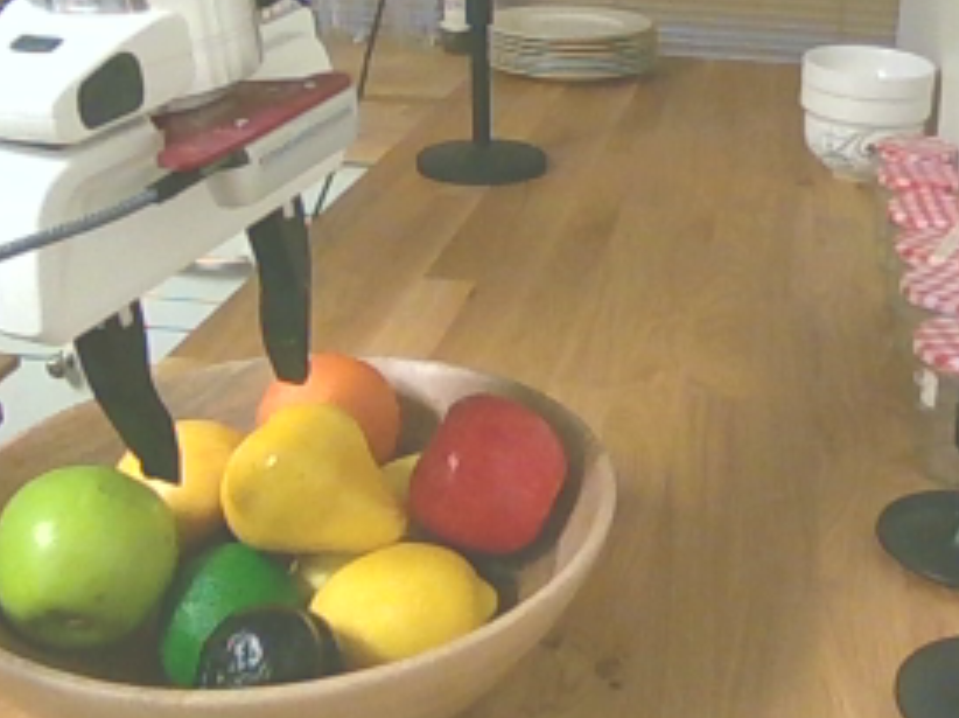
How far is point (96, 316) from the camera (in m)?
0.550
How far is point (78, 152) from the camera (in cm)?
50.8
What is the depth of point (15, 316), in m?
0.513
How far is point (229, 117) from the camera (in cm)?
59.6
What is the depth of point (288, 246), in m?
0.653
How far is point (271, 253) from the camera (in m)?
0.646
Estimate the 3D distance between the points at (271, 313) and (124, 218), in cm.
12.8
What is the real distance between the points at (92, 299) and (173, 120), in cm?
7.7
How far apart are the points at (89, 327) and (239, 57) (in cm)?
12.5
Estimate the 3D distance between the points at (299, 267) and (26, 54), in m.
0.185
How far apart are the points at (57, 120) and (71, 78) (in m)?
0.017
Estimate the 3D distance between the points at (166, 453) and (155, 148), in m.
0.136
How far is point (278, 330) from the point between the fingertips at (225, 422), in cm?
4.9
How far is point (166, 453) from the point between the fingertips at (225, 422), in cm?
5.0
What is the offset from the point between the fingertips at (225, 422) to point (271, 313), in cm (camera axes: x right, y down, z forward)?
1.6, -5.0, 1.7
